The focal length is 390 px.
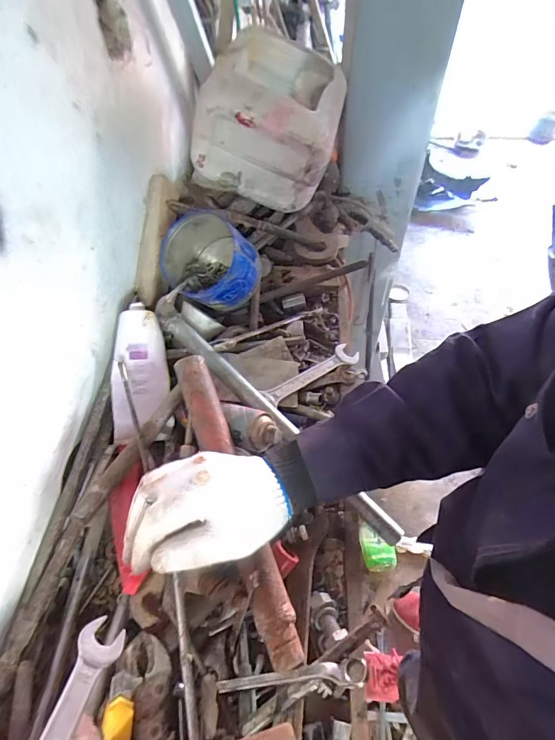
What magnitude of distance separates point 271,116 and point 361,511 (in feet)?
1.92

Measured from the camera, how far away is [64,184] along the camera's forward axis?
0.45 metres

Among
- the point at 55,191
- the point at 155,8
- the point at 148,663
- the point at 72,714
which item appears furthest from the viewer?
the point at 155,8

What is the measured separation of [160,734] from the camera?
35.2 centimetres

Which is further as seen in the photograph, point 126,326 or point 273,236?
point 273,236

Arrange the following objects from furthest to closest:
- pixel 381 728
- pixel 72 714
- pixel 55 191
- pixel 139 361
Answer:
1. pixel 381 728
2. pixel 139 361
3. pixel 55 191
4. pixel 72 714

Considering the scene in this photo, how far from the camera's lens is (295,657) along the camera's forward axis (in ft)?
1.25

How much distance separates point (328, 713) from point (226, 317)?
0.54 m

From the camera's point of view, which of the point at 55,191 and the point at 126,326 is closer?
the point at 55,191

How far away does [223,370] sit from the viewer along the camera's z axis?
0.55 m

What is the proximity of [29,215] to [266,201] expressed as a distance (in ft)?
1.33

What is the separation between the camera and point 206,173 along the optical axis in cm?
67.8

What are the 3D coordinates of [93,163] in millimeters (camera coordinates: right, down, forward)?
(-241, -271, 512)

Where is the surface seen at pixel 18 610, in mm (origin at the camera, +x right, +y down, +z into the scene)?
(-261, 242, 394)

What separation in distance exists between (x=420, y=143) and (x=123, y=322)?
0.82 metres

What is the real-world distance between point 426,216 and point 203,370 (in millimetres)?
2344

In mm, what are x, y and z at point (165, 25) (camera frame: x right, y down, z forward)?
(-209, -644, 728)

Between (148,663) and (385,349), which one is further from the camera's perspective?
(385,349)

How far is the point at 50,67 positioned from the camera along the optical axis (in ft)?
1.37

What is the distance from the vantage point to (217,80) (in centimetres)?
55.8

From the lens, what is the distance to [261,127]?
599mm

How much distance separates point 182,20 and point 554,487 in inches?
37.21

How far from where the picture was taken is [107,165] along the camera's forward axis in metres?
0.54
